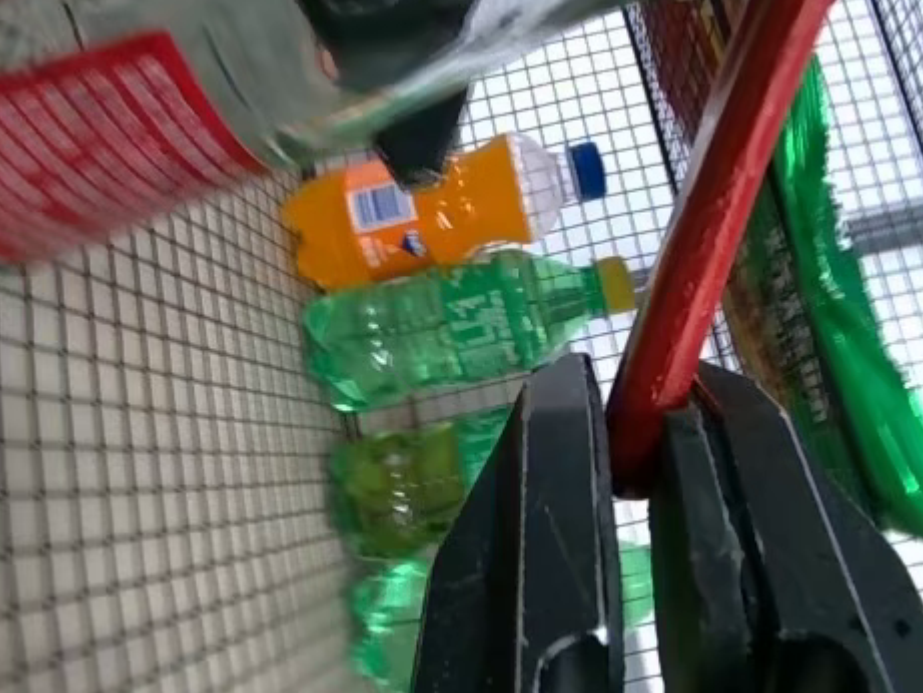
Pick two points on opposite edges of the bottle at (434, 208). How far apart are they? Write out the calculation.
Physical span: about 16.2 cm
Endpoints: (299, 237), (602, 172)
Span in pixels = sqrt((602 - 299)^2 + (237 - 172)^2) = 310 px
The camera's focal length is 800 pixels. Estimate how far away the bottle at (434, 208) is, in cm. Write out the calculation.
Depth = focal length * physical span / span in pixels = 800 * 16.2 / 310 = 41.8 cm
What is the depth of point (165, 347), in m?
0.27
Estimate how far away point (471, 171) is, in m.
0.41
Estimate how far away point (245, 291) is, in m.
0.34
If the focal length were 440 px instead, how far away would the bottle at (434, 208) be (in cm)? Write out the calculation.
Depth = focal length * physical span / span in pixels = 440 * 16.2 / 310 = 23.0 cm
